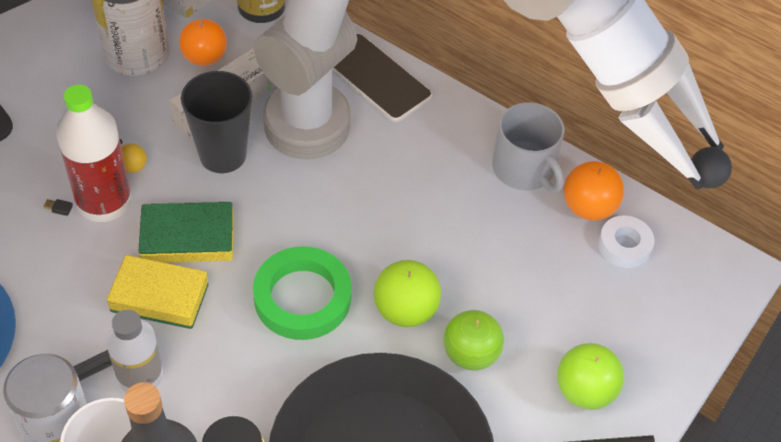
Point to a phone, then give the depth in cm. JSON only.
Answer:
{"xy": [381, 81], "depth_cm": 161.4}

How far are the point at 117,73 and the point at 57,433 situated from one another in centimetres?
56.5

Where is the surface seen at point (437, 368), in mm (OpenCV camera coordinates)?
(51, 163, 1320)

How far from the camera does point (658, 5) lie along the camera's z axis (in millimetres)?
1619

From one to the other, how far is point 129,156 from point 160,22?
0.645 feet

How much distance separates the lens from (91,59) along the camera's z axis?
1626 millimetres

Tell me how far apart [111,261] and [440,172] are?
16.76 inches

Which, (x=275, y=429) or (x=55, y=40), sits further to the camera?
(x=55, y=40)

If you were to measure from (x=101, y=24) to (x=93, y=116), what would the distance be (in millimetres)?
238

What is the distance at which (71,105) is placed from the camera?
1.324 meters

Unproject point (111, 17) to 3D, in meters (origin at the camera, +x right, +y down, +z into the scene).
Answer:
(-0.353, -0.257, 1.518)

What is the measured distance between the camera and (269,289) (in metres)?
1.395

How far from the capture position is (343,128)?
1.532m

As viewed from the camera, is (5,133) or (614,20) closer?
(614,20)

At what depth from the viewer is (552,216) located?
1505 millimetres

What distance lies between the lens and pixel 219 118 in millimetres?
1527

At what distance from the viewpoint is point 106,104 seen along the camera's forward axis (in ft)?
5.184

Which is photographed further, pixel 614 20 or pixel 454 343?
pixel 454 343
